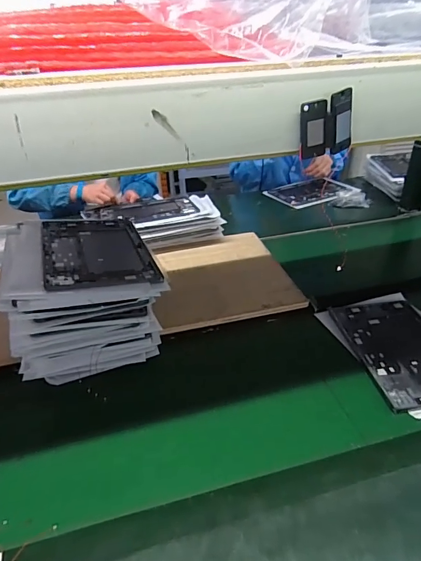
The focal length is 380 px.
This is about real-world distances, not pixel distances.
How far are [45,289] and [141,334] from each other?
0.541 feet

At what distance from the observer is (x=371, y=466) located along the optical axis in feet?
1.617

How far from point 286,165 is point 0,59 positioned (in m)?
1.273

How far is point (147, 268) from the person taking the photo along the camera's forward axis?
24.53 inches

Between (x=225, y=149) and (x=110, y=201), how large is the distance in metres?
1.093

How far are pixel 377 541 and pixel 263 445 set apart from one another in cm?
18.2

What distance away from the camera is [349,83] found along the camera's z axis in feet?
0.826

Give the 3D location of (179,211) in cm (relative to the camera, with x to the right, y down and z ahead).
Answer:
(-8.2, -18.3, 101.5)

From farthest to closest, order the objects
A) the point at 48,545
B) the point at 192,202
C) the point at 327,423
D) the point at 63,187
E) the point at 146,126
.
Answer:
1. the point at 63,187
2. the point at 192,202
3. the point at 327,423
4. the point at 48,545
5. the point at 146,126

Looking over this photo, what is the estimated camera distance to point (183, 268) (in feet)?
2.927

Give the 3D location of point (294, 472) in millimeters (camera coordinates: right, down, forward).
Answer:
(106, 243, 482)

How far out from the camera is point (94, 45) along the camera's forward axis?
0.300 meters

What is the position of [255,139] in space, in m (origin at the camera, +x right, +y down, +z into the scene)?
(0.031, -0.095, 0.257)

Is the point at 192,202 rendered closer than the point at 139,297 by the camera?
No

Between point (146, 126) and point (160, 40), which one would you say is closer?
point (146, 126)

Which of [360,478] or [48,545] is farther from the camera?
[360,478]

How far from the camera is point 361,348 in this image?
682 millimetres

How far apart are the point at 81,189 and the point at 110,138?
1.148 meters

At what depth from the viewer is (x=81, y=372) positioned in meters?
0.609

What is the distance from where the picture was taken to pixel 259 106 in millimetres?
245

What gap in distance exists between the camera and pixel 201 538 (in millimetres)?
432

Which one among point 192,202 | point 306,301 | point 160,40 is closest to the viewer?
point 160,40

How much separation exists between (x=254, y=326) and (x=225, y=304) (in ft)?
0.258
